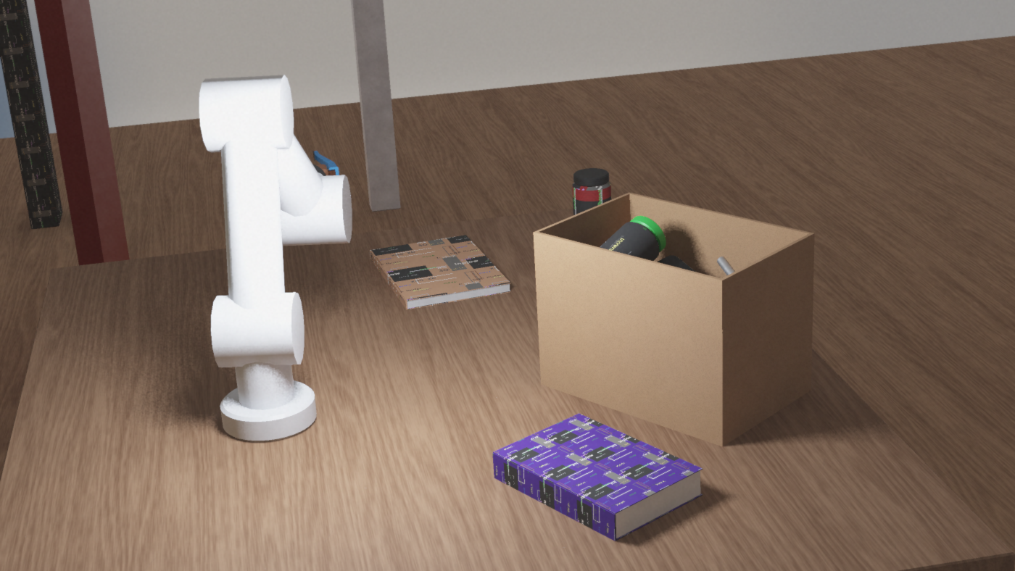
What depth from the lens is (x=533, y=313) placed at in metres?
2.278

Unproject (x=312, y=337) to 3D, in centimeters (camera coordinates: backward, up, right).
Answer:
(-223.8, -7.7, -29.1)

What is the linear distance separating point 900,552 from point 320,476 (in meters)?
0.690

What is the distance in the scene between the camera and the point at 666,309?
1842mm

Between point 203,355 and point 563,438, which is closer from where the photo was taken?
point 563,438

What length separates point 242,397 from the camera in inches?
76.45

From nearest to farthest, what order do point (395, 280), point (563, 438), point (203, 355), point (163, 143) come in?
1. point (563, 438)
2. point (203, 355)
3. point (395, 280)
4. point (163, 143)

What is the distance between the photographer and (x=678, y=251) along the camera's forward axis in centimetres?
206.0

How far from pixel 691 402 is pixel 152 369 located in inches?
31.35

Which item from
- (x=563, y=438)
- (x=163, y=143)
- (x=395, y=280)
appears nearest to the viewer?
(x=563, y=438)

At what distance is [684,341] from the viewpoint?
1.838m

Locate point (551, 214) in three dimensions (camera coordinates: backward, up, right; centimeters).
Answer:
(-270.4, 12.7, 7.9)

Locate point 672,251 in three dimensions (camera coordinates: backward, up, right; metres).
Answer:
(-2.068, 0.046, 0.227)

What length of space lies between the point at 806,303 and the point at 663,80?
479.5 centimetres

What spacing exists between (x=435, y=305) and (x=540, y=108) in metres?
4.047

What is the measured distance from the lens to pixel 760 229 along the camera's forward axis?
76.83 inches

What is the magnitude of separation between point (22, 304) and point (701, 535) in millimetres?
3295

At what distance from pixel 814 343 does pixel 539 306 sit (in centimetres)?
207.3

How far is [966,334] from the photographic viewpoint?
392.3 cm

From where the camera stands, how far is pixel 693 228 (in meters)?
2.029

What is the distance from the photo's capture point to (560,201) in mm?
5124
